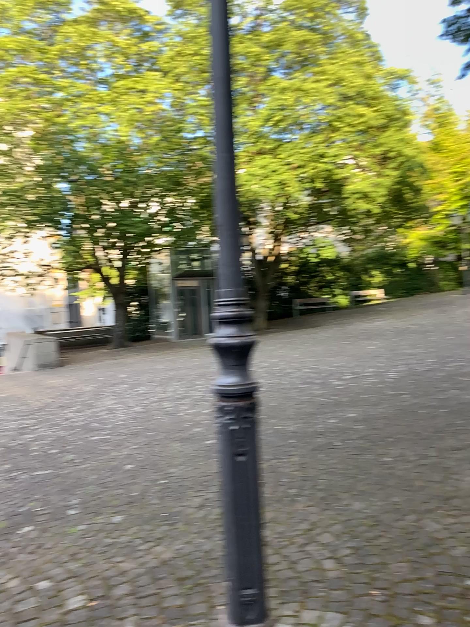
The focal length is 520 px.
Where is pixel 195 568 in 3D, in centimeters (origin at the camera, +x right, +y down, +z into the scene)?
(-19, 132, 263)

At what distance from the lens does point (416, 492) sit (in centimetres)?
330

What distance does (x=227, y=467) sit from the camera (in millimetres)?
4234

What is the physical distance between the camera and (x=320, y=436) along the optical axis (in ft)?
15.2

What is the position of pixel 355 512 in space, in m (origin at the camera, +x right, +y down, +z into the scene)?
(0.73, 1.23, 3.12)

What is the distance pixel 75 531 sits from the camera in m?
3.30

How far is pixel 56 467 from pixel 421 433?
10.3 ft

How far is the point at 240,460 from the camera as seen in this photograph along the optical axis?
4422 mm

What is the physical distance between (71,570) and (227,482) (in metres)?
1.35

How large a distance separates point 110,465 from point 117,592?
199cm

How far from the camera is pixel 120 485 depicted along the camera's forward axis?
4000 millimetres

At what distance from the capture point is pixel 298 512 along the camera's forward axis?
10.5 ft

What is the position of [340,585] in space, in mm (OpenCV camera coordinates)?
(482, 1264, 2361)

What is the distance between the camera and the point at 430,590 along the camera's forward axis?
225cm

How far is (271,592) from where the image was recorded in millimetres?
2330
